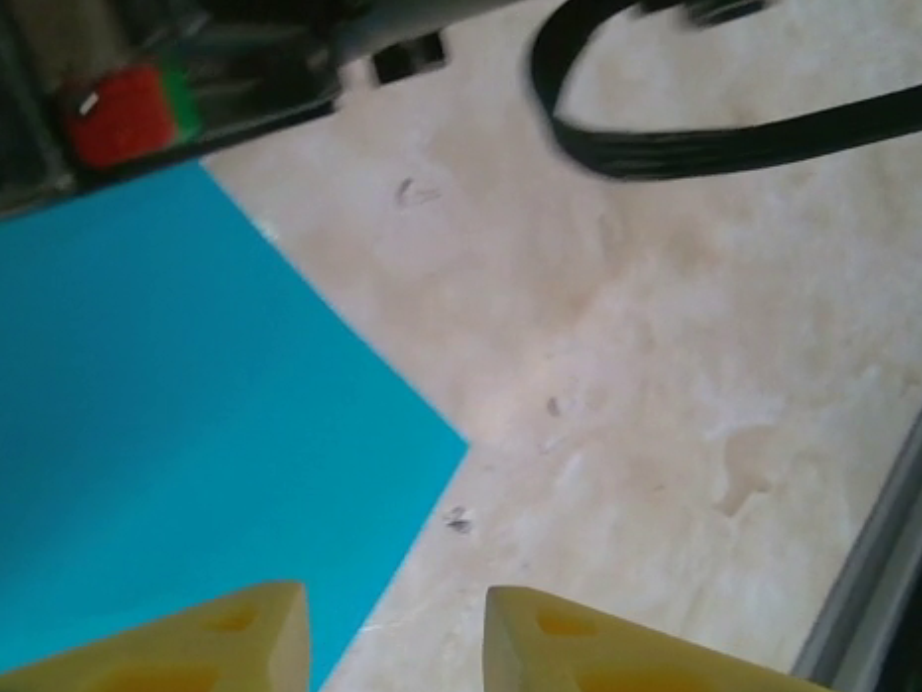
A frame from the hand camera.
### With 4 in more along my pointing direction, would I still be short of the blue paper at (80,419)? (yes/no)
No

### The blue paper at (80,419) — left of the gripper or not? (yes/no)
Yes

